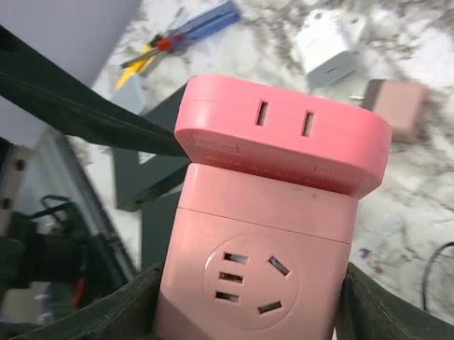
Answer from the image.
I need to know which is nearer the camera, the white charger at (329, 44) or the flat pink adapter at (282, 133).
That would be the flat pink adapter.
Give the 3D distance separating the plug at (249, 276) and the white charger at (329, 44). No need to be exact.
I get 25 cm.
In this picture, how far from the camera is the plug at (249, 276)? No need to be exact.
I'd say 12 cm.
